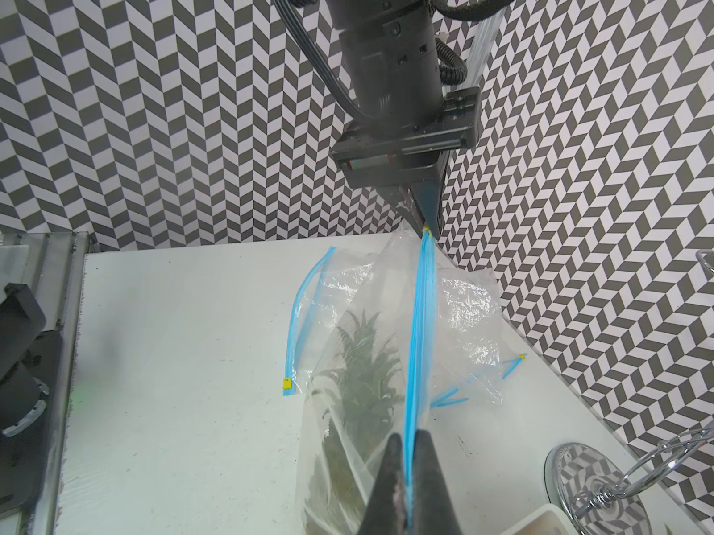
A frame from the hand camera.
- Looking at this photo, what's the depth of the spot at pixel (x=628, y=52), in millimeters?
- 435 millimeters
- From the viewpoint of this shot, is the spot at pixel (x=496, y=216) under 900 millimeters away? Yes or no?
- yes
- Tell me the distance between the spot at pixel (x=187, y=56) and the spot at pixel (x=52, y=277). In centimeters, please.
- 35.5 centimeters
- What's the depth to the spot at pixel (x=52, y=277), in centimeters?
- 47.4 centimeters
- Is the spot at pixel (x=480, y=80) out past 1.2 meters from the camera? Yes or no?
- no
